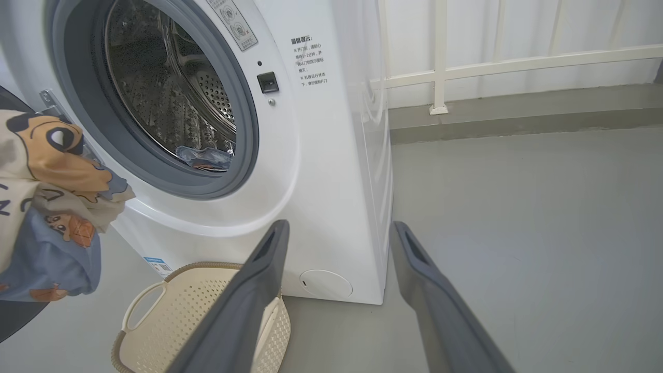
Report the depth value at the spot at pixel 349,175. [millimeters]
Approximately 324 mm.
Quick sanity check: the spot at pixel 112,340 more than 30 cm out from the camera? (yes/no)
Yes.
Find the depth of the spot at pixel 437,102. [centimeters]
Approximately 101 cm.
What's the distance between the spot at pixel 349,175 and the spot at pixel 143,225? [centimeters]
Approximately 46 cm.
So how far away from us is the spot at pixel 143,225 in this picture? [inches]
Approximately 20 in.
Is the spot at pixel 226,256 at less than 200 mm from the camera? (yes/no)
No.
